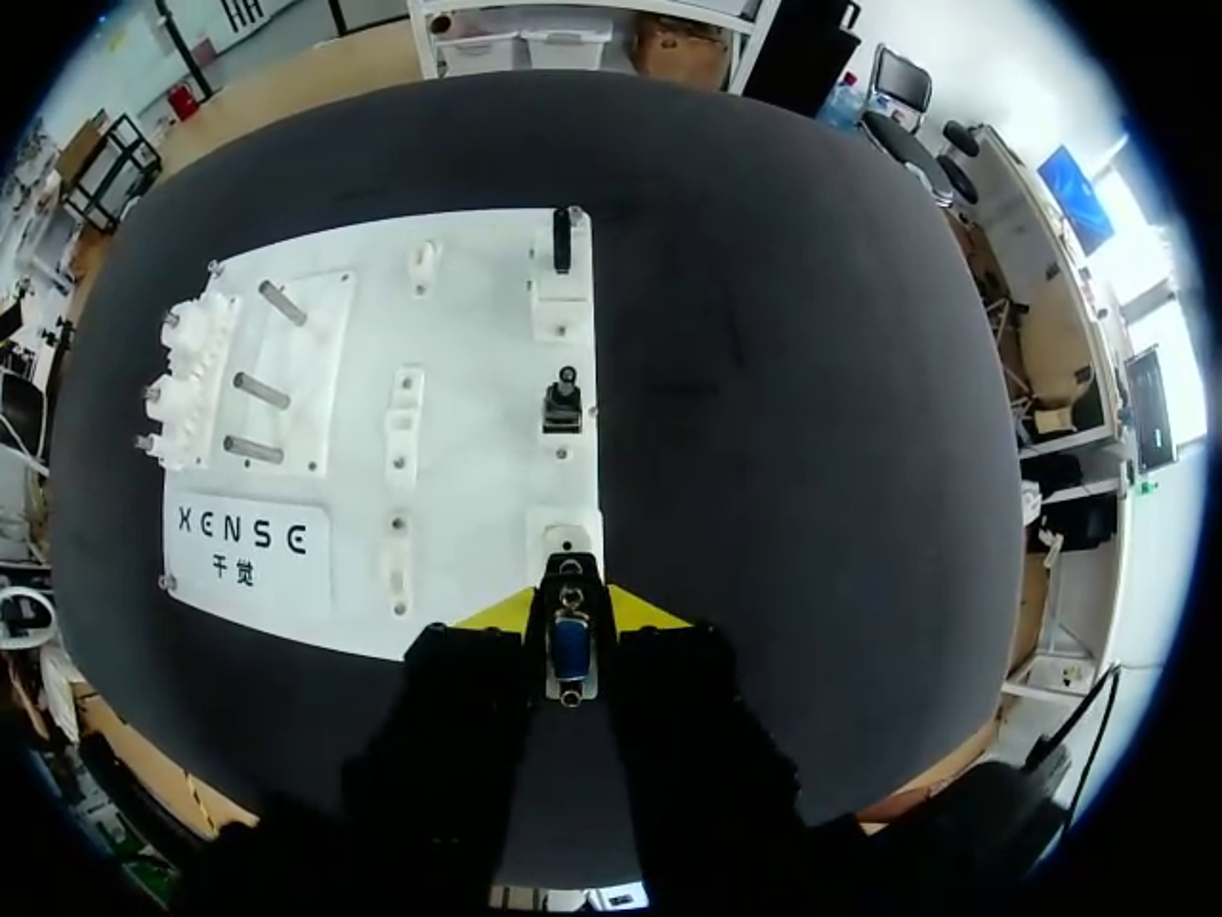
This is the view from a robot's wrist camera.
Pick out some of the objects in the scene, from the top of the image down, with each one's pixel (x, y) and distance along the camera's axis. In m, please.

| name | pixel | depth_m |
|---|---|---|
| metal peg | [275, 297] | 0.150 |
| metal peg | [268, 394] | 0.154 |
| white assembly board | [373, 434] | 0.183 |
| metal peg | [249, 447] | 0.140 |

